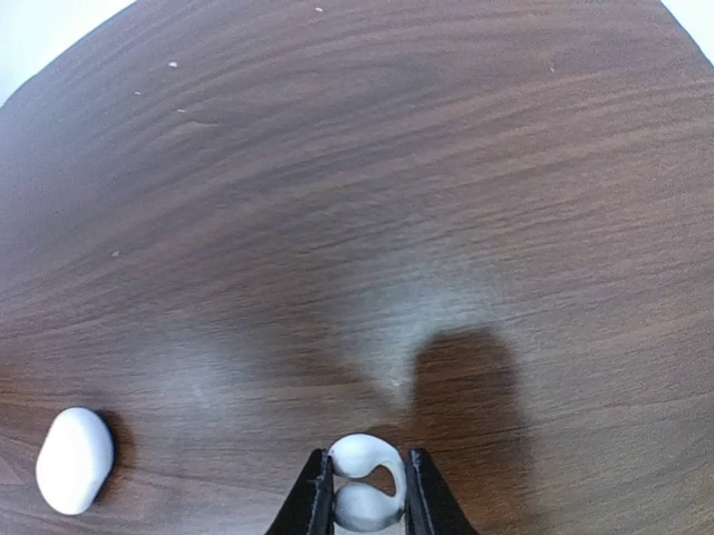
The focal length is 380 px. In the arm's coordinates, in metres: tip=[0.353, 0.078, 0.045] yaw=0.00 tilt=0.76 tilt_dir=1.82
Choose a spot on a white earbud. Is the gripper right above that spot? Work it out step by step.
White earbud: at (365, 509)
Going straight down, the gripper lands at: (368, 467)
Error right in the picture: about -0.001 m
Error up in the picture: about -0.011 m
Picture right, in the arm's axes = (cos(yaw), sin(yaw)) = (cos(0.00), sin(0.00)) = (1.000, 0.000)
Picture up, in the arm's axes = (-sin(yaw), cos(yaw)) = (0.000, 1.000)
Move = error right * picture right + error up * picture up = -0.001 * (1.000, 0.000) + (-0.011) * (0.000, 1.000) = (-0.001, -0.011) m
New position = tip + move = (0.353, 0.078) + (-0.001, -0.011) = (0.352, 0.067) m
Length of the move = sqrt((-0.001)^2 + (-0.011)^2) = 0.011 m
Lined up (within 0.02 m)? 0.011 < 0.02, so yes
